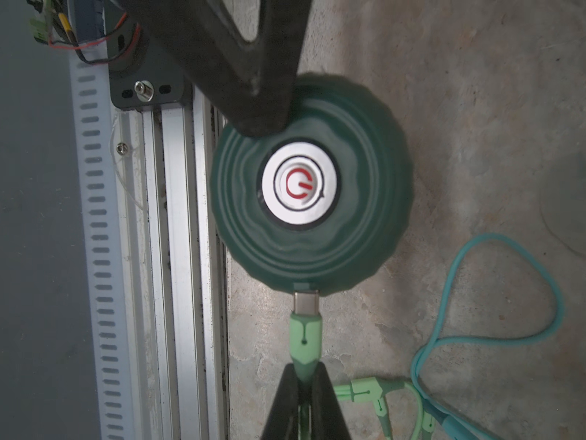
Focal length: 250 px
does the camera sit more than 0.39 m from point (360, 423)
Return a boolean.

False

Report the depth value at point (65, 110). (Unit: m) Roughly is fine.

0.25 m.

In this picture, how far from the camera is point (52, 218) (m)? Roughly is fine.

0.25 m.

